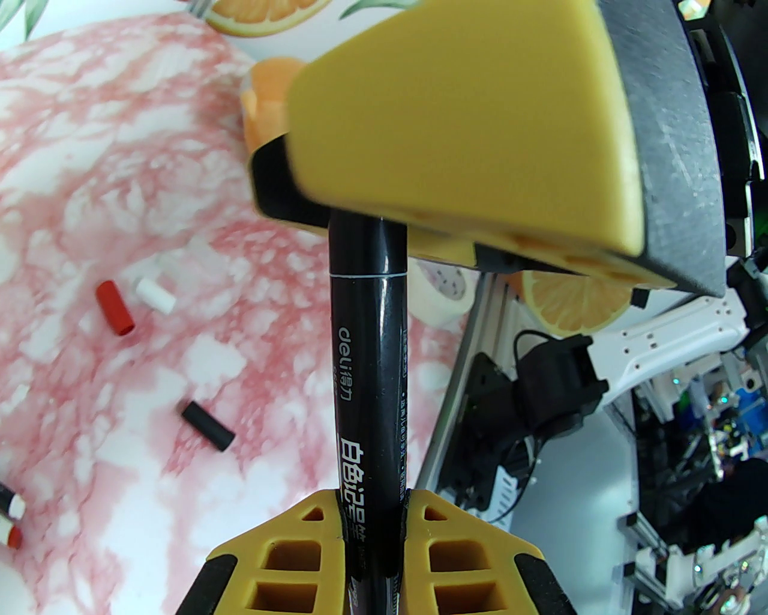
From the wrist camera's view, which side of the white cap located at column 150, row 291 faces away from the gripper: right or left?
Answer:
left
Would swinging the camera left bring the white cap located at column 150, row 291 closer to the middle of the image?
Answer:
yes
